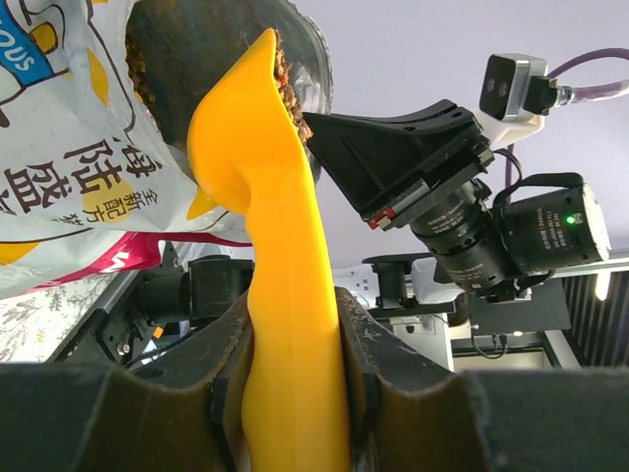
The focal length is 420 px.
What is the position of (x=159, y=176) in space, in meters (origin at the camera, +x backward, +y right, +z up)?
(-0.210, -0.078, 0.030)

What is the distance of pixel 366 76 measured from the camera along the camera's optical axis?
680mm

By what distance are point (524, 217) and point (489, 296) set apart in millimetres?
102

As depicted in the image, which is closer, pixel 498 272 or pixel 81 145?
pixel 81 145

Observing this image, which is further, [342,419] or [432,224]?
[432,224]

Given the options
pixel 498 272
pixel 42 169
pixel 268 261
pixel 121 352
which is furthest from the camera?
pixel 498 272

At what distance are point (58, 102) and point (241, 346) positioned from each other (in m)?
0.17

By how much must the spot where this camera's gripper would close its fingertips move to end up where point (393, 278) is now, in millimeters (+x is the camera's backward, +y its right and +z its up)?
(-466, 120, -42)

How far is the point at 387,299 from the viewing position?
1.996ft

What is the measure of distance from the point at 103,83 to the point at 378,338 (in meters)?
0.12

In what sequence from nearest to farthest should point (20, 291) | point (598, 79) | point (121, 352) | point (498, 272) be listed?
point (121, 352) < point (20, 291) < point (498, 272) < point (598, 79)

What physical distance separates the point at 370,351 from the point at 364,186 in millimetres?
227

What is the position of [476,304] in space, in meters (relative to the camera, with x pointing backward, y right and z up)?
(-0.953, 0.363, -0.154)

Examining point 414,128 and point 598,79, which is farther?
point 598,79

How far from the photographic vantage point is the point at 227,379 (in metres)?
0.08

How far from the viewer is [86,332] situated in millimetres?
438

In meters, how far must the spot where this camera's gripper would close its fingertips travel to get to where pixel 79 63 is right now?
0.12

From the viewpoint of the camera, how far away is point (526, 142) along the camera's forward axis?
2.267ft

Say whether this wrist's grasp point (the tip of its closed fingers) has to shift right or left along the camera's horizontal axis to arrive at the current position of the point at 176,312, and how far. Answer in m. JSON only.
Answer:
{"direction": "left", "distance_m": 0.032}

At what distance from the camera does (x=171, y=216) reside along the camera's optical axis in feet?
0.73

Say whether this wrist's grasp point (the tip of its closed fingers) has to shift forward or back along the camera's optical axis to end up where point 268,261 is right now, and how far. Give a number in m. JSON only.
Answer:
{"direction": "back", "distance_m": 0.033}

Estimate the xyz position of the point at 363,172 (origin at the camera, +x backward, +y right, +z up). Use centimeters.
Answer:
(-30.2, 3.4, 4.5)

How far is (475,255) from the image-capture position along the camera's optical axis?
331 mm

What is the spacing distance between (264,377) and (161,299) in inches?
17.92

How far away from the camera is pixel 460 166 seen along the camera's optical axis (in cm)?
28.8

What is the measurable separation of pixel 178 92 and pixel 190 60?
0.091 ft

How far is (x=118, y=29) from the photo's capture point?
0.13 metres
